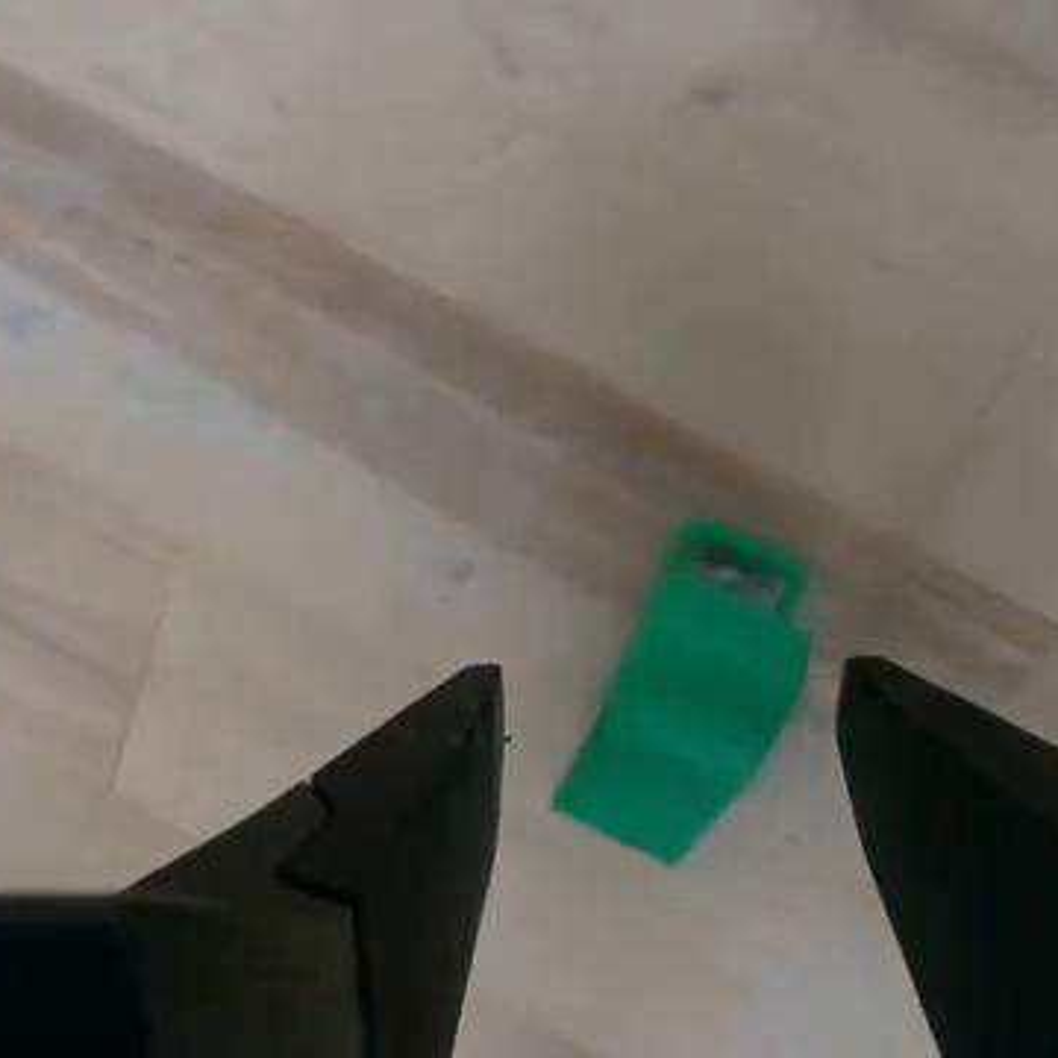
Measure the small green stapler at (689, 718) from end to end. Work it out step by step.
True span ≈ 3.9 cm
Opposite edges: (630, 849), (770, 544)
Span in pixels = √((770 - 630)² + (849 - 544)²) = 336 px
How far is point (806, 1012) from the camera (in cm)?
13.3
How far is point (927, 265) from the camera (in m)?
0.10
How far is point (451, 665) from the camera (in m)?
0.12
